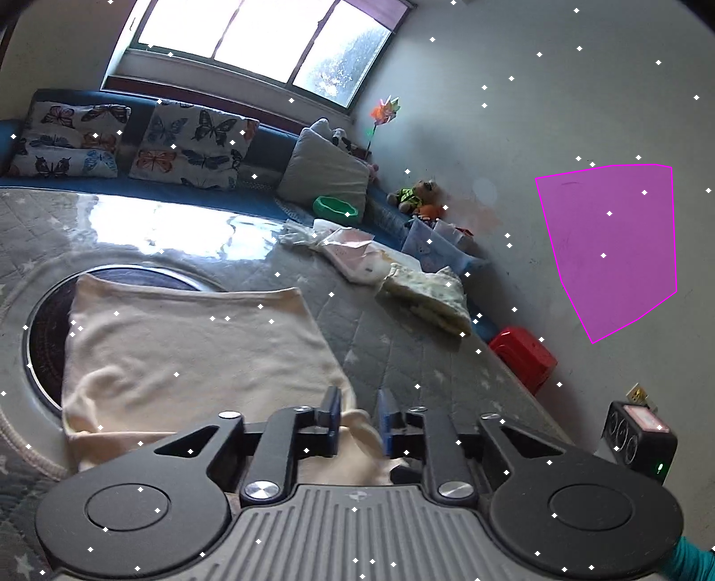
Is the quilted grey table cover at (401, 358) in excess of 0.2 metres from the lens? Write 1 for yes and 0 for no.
1

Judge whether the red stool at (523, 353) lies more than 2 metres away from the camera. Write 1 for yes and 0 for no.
0

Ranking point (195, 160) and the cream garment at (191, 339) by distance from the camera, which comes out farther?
That would be point (195, 160).

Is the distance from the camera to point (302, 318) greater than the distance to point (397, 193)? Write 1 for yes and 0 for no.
0

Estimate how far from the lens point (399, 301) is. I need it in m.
The camera is 0.614 metres from point (399, 301).

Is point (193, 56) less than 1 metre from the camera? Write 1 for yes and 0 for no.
0

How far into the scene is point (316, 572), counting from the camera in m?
About 0.038 metres.

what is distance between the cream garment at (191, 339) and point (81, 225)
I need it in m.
About 0.278 metres, straight-line.

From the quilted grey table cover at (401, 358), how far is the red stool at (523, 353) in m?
The distance is about 1.096 metres.

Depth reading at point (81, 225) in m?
I'd say 0.340 metres.

